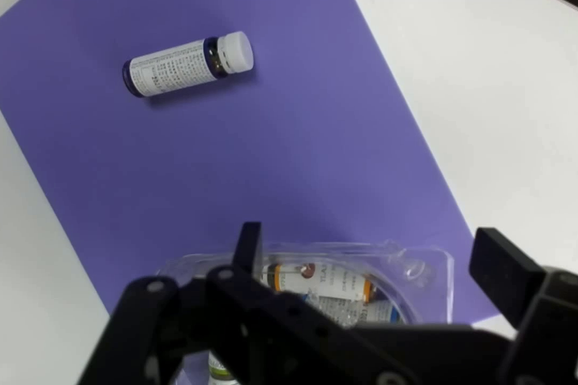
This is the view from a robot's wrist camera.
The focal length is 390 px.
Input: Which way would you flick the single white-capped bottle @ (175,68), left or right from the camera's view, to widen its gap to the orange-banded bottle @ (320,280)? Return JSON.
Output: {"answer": "left"}
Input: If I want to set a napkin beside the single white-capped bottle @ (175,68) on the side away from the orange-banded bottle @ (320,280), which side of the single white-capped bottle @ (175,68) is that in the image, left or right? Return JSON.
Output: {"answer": "left"}
